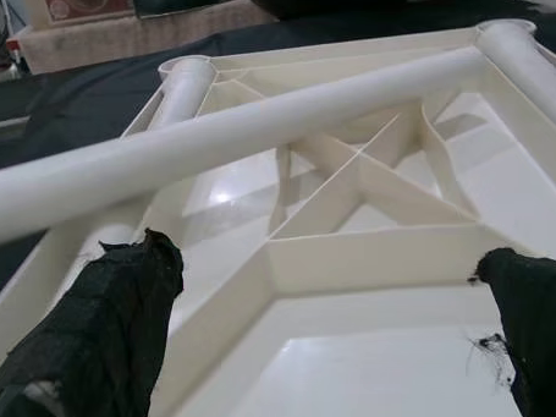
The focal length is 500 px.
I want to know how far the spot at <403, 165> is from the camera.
Roughly 12.3 inches.
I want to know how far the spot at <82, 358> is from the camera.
Roughly 2.6 inches.
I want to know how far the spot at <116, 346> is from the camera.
Roughly 2.9 inches.
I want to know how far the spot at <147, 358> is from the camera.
Roughly 3.4 inches.
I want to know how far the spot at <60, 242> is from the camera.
Roughly 9.5 inches.
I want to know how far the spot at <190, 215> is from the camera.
Roughly 11.2 inches.
